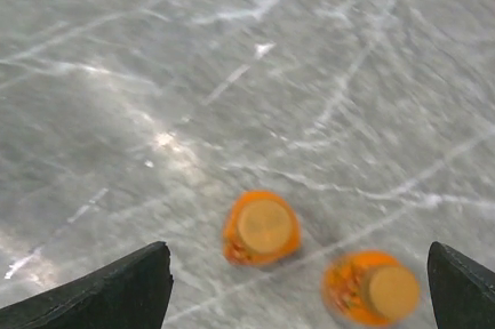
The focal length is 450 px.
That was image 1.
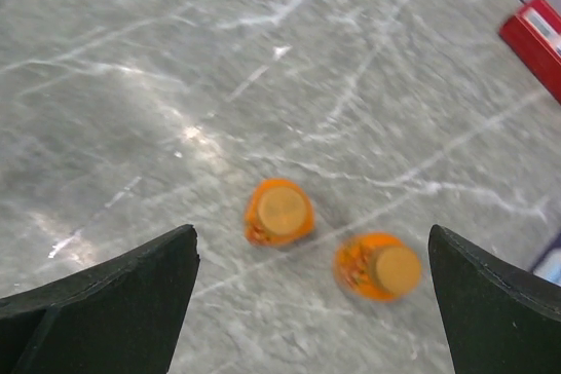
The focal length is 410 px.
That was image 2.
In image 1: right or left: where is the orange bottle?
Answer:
right
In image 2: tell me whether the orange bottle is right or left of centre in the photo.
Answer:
right
